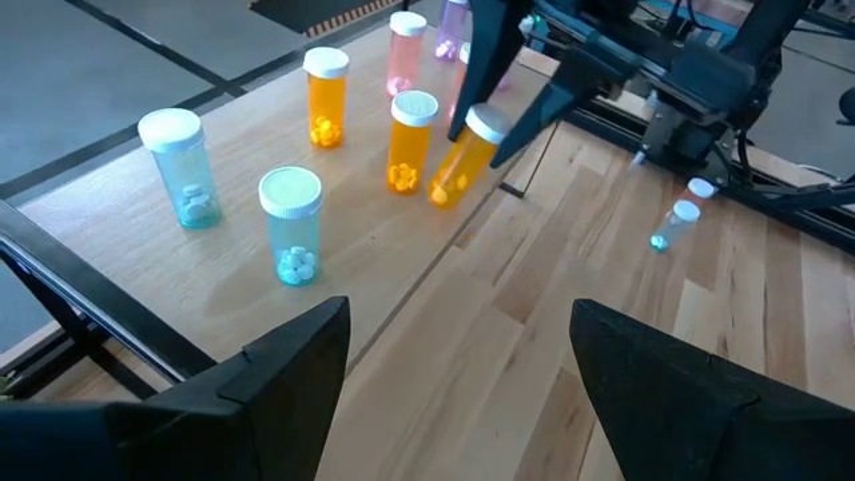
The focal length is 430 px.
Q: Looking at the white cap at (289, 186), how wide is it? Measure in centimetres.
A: 2.6 centimeters
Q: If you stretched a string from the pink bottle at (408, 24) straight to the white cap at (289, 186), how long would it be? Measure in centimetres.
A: 19.4 centimeters
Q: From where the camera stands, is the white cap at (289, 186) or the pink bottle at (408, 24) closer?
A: The white cap
